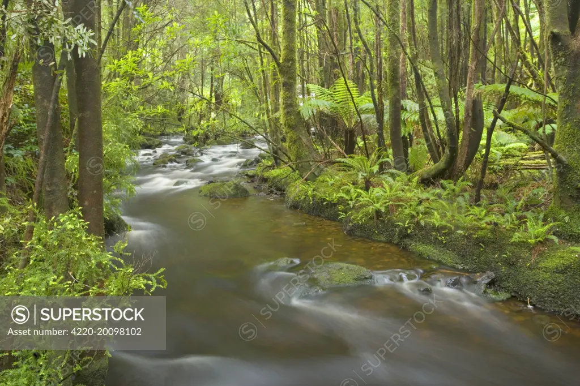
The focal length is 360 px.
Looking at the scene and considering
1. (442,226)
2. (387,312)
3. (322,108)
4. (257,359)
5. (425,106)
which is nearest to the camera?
(257,359)

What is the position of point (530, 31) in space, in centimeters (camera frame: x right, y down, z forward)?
(358, -240, 536)

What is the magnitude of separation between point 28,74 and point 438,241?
642cm

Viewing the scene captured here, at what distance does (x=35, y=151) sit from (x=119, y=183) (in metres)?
1.26

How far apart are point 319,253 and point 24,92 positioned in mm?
5006

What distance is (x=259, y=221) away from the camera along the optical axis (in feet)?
25.7

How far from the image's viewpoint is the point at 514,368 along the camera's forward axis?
349cm

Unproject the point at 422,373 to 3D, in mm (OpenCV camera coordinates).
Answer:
(1305, 1777, 3541)

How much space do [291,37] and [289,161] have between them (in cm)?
296

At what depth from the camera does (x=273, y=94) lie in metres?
11.9

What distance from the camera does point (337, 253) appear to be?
6008 millimetres

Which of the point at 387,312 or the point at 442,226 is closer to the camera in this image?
the point at 387,312

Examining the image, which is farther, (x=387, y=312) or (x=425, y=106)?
(x=425, y=106)

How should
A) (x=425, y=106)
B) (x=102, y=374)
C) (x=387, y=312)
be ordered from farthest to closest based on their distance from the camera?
(x=425, y=106) > (x=387, y=312) > (x=102, y=374)

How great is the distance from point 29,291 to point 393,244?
508cm

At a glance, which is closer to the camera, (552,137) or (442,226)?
(442,226)

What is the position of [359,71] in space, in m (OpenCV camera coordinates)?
(2.18, -3.81, 11.31)

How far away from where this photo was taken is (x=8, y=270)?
3090 mm

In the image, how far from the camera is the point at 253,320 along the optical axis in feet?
14.4

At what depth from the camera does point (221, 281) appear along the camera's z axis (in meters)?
5.26

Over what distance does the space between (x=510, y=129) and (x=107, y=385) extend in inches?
390

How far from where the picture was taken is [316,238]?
6.67 m

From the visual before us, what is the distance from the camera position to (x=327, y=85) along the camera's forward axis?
10.8 m
